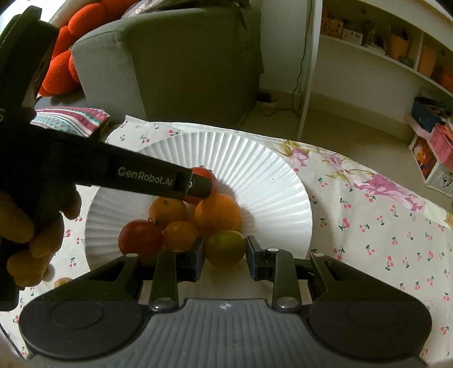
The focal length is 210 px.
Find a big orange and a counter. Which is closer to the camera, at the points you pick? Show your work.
Big orange: pixel (218, 214), depth ≈ 17.4 cm
Counter: pixel (382, 226), depth ≈ 20.2 cm
Compare the depths: 17.4 < 20.2
Answer: big orange
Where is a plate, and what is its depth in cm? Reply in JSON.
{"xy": [269, 181], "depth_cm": 21.0}
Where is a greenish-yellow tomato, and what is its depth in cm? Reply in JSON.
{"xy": [225, 248], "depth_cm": 13.3}
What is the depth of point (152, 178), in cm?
9.9
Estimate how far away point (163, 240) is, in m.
0.166
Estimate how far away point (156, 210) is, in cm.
18.6
